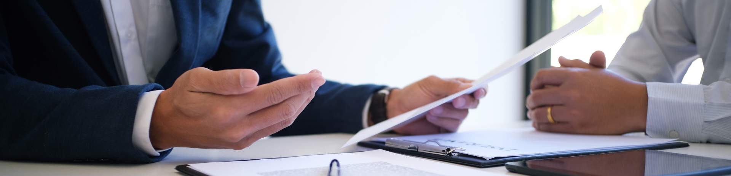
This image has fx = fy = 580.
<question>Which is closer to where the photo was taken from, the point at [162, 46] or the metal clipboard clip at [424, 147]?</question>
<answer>metal clipboard clip at [424, 147]</answer>
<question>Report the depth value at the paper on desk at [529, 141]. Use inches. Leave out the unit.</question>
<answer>23.9</answer>
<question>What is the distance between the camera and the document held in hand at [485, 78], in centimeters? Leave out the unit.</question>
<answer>59.1</answer>
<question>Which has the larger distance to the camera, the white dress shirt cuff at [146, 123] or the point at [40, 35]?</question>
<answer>point at [40, 35]</answer>
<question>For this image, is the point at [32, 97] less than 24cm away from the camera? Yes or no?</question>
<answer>no</answer>
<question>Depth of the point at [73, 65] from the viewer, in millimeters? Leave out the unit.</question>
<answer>643</answer>
